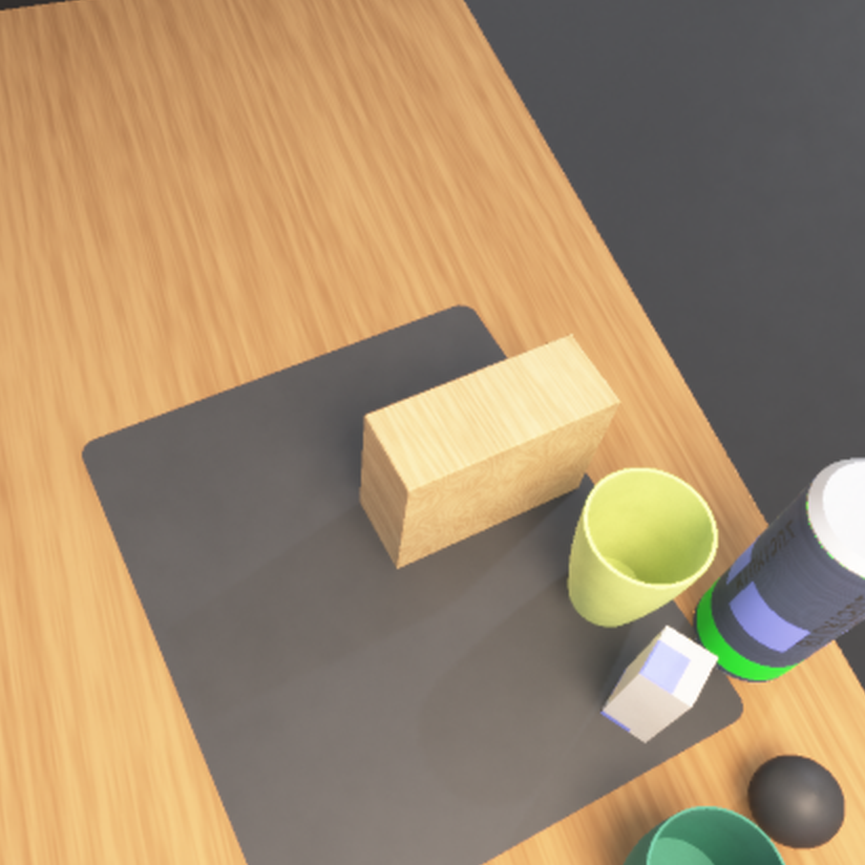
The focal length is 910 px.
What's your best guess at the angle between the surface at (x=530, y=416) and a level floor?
0 deg
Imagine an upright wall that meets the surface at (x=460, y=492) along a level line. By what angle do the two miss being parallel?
0 deg
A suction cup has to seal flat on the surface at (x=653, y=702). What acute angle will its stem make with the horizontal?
0 deg
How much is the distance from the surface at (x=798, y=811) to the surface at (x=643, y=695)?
7.9 cm
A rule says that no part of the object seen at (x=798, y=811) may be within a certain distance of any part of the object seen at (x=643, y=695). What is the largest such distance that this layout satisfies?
4.5 cm
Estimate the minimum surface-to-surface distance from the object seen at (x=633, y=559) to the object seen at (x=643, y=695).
1.3 cm
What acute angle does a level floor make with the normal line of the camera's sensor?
57 deg
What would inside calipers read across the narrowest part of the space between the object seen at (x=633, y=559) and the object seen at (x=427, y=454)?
2.8 cm
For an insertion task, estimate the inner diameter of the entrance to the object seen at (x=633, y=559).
5.6 cm
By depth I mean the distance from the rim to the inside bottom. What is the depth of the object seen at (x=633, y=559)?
7.3 cm
